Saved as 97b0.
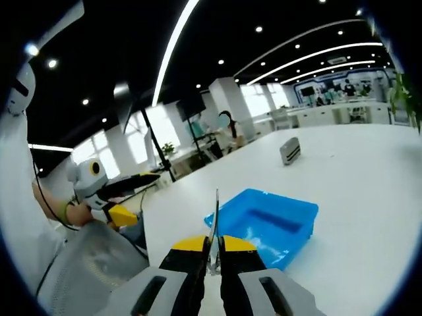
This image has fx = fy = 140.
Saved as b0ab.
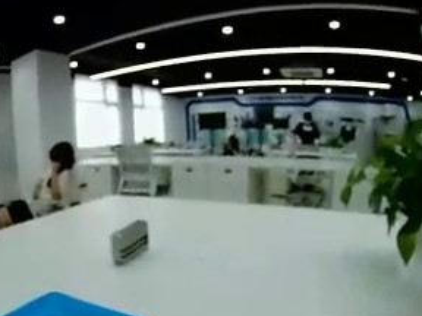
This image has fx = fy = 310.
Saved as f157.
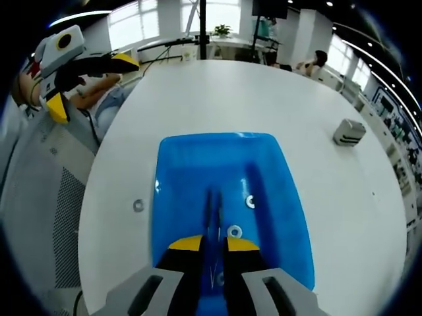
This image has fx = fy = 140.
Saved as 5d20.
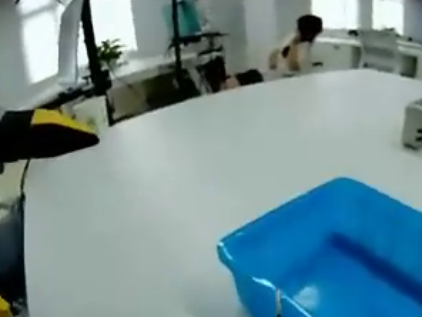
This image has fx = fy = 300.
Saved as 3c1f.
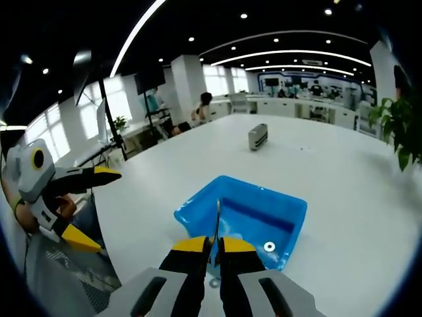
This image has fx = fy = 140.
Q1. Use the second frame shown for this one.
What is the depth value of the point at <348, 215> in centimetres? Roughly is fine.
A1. 101 centimetres.

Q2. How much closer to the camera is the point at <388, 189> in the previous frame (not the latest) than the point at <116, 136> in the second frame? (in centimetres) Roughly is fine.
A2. 523 centimetres.

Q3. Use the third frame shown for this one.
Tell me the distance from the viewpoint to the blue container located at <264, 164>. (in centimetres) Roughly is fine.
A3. 15 centimetres.

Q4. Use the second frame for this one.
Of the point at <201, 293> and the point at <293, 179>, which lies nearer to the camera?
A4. The point at <201, 293>.

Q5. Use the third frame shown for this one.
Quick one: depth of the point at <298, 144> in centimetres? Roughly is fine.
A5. 21 centimetres.

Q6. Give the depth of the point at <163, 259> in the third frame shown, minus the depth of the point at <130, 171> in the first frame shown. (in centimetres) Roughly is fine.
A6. -360 centimetres.

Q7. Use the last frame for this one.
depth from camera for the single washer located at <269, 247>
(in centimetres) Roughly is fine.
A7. 17 centimetres.

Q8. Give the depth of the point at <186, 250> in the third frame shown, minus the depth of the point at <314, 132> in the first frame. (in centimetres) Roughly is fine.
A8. -60 centimetres.

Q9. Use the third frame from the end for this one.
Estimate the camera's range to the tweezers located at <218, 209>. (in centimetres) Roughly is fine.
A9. 15 centimetres.

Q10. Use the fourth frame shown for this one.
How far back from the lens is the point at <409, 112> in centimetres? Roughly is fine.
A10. 35 centimetres.

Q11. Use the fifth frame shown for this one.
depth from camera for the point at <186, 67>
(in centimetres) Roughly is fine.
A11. 306 centimetres.

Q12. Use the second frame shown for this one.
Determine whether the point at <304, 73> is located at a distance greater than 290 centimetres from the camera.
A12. Yes.

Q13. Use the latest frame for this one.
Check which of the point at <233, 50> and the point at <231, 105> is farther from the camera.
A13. The point at <233, 50>.

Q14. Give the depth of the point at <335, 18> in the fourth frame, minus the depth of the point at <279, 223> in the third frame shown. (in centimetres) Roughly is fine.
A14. 476 centimetres.

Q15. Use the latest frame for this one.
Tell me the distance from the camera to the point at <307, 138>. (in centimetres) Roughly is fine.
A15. 49 centimetres.

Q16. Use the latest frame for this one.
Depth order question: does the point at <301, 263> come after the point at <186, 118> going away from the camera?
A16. No.

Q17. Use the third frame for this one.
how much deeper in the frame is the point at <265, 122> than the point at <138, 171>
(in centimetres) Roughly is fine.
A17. 7 centimetres.

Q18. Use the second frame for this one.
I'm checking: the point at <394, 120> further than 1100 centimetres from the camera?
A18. No.

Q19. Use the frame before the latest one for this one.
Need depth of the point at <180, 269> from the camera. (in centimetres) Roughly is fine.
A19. 23 centimetres.

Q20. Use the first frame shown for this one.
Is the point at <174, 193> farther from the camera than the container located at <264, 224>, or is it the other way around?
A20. The point at <174, 193>.

